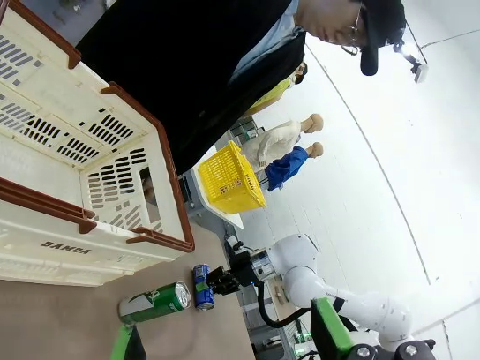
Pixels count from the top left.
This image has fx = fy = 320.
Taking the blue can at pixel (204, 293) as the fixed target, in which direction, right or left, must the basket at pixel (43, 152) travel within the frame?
right
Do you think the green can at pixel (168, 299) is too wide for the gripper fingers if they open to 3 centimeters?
yes
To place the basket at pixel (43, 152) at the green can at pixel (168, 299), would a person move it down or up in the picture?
down
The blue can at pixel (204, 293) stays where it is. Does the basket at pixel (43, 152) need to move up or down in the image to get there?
down
